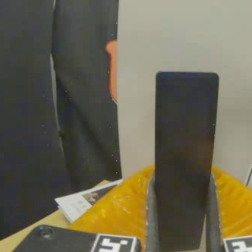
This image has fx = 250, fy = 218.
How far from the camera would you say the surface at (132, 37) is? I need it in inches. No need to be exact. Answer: approx. 6 inches
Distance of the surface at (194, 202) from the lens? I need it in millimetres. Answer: approx. 141 millimetres
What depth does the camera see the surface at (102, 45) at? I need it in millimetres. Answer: approx. 882 millimetres
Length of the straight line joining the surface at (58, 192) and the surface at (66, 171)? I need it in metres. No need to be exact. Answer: approx. 0.13 metres
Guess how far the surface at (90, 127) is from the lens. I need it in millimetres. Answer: approx. 995 millimetres
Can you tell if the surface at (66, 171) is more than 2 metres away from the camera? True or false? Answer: false
